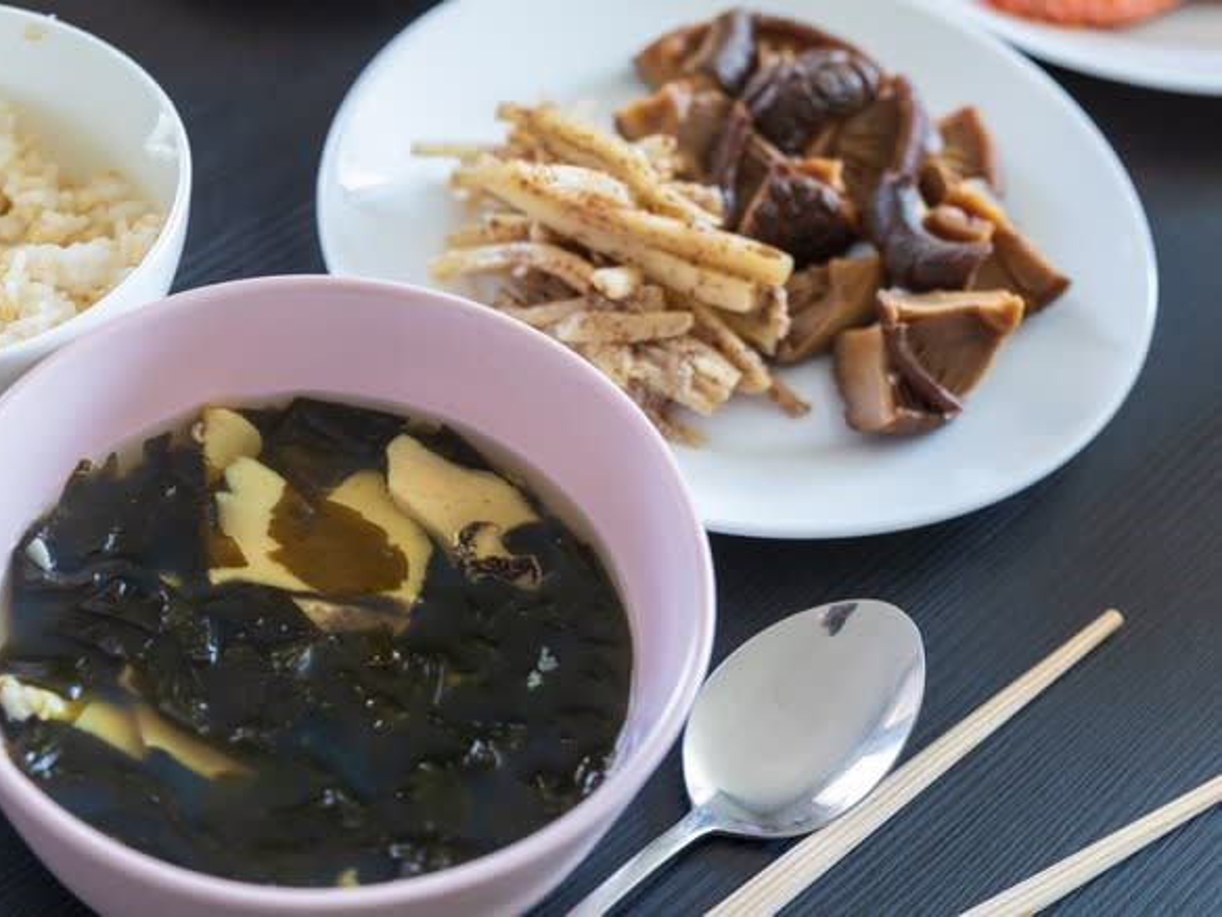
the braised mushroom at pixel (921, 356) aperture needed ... 46 millimeters
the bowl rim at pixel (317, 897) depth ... 373 millimeters
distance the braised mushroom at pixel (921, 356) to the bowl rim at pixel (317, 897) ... 225 millimeters
